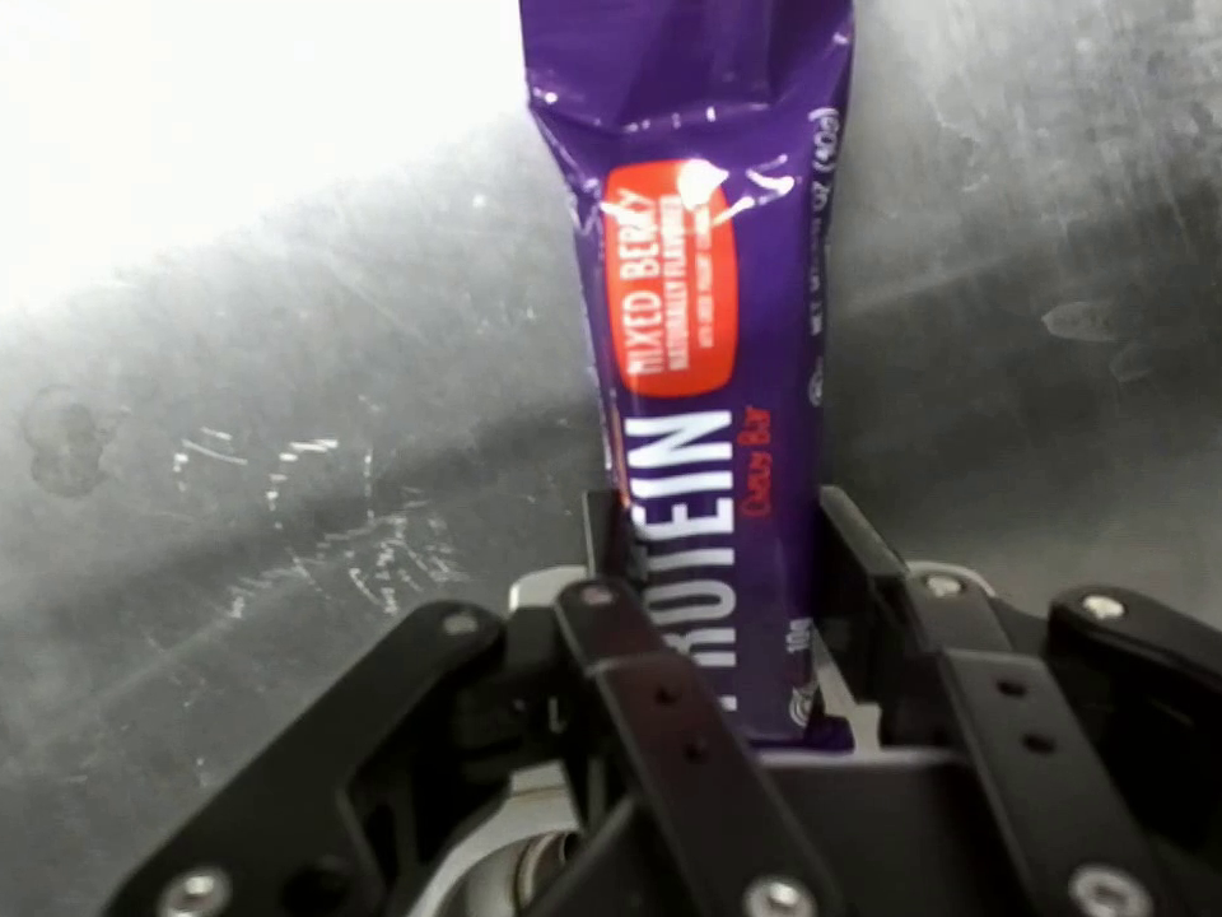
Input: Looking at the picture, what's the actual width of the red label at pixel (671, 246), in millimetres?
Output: 19 millimetres
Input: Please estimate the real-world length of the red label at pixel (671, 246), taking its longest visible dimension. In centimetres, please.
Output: 3.4 centimetres
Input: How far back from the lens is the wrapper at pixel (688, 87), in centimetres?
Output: 12.9 centimetres
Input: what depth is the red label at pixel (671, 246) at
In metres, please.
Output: 0.135 metres
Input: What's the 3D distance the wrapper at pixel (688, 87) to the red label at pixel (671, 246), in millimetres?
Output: 22 millimetres
